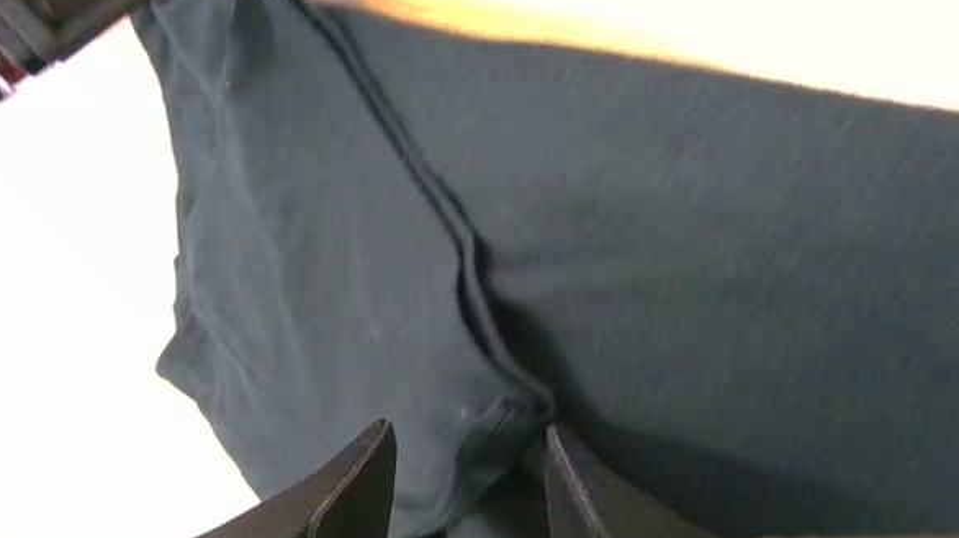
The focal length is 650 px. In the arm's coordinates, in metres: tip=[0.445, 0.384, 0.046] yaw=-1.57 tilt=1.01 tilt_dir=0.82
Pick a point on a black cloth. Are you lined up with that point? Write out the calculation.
Black cloth: at (460, 241)
Where the gripper would land if lowered vertically: (496, 422)
Gap right in the image ≈ -0.014 m
Gap up in the image ≈ 0.042 m
Image right, in the arm's axes = (cos(yaw), sin(yaw)) = (cos(-1.57), sin(-1.57)) = (0.001, -1.000)
Image up, in the arm's axes = (-sin(yaw), cos(yaw)) = (1.000, 0.001)
Move = gap right × image right + gap up × image up = -0.014 × (0.001, -1.000) + 0.042 × (1.000, 0.001) = (0.042, 0.014) m
Target = tip + move = (0.445, 0.384) + (0.042, 0.014) = (0.487, 0.398) m
Distance to move = √(0.042² + 0.014²) = 0.044 m
Lined up (within 0.02 m)? 0.044 ≥ 0.02, so no
